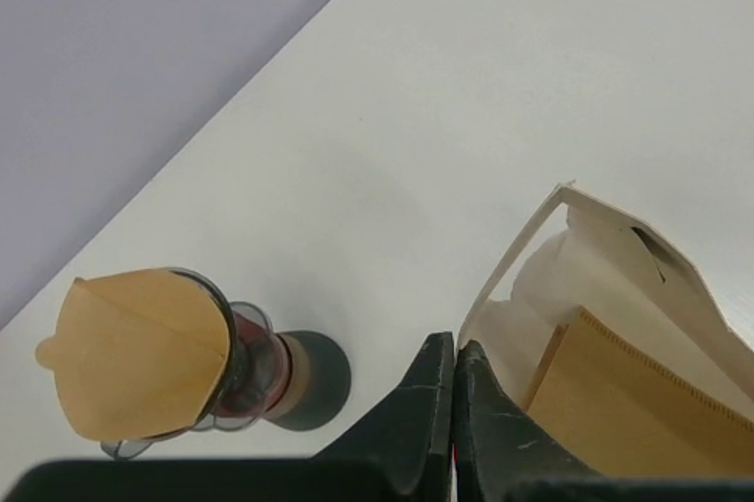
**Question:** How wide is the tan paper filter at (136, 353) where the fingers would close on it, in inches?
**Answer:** ~4 in

